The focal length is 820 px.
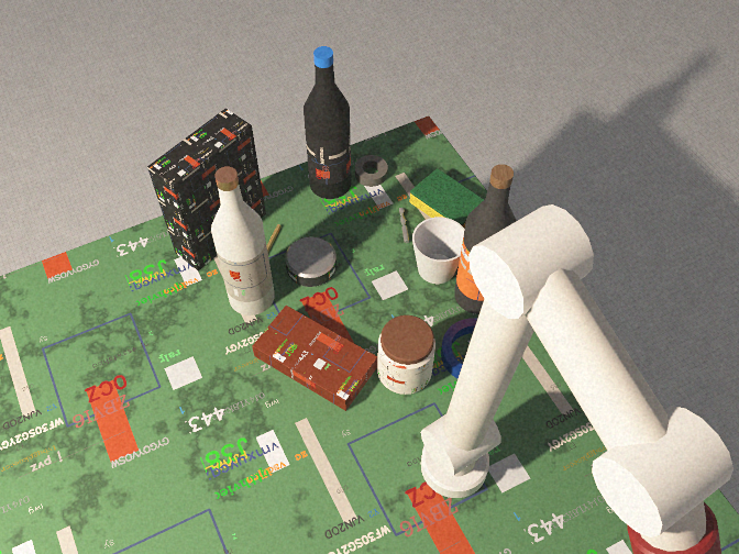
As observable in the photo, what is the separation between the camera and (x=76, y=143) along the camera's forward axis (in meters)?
2.652

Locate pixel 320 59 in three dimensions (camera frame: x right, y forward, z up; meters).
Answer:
(-0.074, 1.236, 0.329)

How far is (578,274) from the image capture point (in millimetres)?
708

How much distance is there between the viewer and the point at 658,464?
0.631 m

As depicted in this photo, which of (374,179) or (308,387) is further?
(374,179)

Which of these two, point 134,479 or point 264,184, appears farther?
point 264,184

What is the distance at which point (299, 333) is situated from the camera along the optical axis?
1271mm

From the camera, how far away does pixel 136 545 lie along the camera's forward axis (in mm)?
1119

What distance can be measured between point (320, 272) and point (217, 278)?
18.0 centimetres

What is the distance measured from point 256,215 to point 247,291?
14.2 cm

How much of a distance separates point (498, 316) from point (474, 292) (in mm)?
526

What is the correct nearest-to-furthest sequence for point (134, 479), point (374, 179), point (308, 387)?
point (134, 479)
point (308, 387)
point (374, 179)

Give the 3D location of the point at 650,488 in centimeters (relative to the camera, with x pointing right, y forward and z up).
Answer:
(21.2, 62.1, -15.9)

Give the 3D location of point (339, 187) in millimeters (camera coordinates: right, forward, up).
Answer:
(-54, 1450, 159)

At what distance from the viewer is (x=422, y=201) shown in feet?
4.692

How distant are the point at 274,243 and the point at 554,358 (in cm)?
79.9

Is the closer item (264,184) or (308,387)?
(308,387)

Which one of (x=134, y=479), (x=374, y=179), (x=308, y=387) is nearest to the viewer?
(x=134, y=479)

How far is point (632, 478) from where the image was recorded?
629mm

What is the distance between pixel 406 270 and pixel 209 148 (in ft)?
1.263

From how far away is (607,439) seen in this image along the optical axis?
0.666 m

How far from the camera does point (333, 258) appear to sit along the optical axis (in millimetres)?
1353

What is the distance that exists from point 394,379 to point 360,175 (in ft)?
1.411
